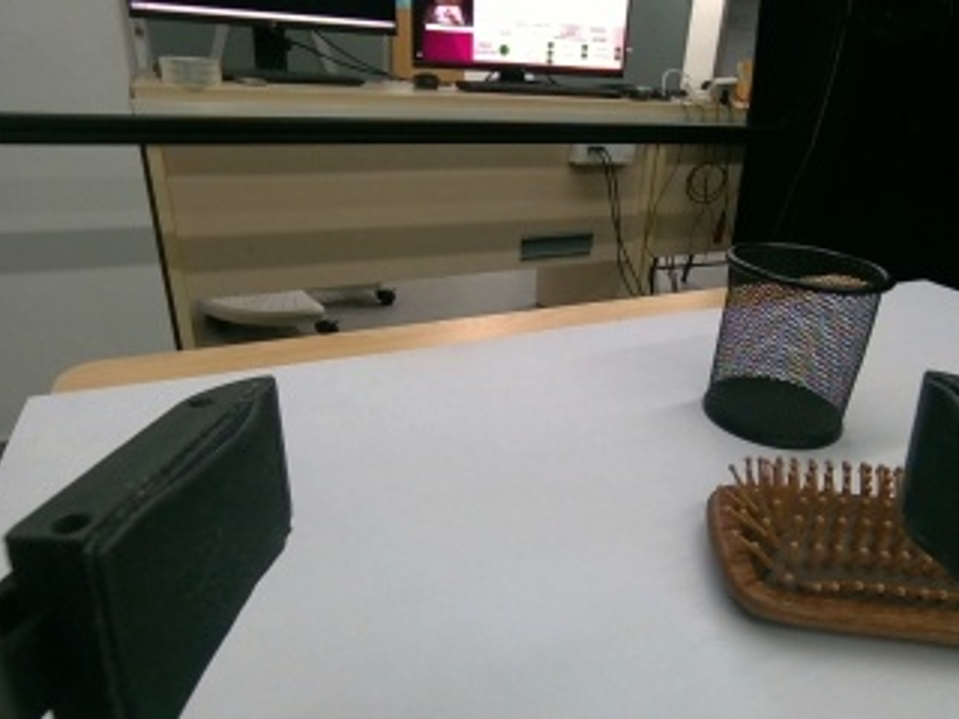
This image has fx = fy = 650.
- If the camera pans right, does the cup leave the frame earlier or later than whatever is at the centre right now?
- Later
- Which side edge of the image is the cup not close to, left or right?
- Left
